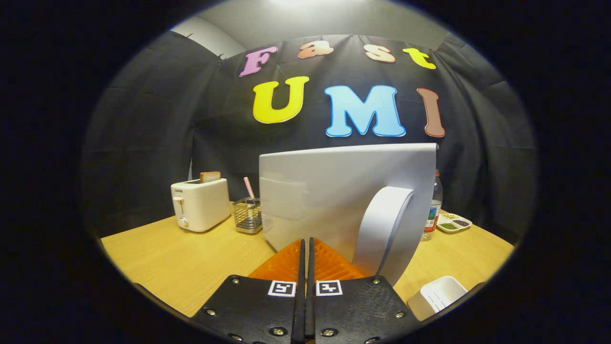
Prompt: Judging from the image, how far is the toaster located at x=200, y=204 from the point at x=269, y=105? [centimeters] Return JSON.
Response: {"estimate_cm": 61.3}

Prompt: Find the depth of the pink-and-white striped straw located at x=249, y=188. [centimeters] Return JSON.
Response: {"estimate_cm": 51.3}

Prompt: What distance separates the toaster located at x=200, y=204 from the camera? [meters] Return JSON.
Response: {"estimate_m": 0.357}

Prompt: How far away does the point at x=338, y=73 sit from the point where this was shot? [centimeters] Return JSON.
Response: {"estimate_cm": 61.8}

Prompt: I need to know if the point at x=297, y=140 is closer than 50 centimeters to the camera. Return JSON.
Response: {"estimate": false}

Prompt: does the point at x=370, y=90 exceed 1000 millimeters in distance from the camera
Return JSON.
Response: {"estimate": false}

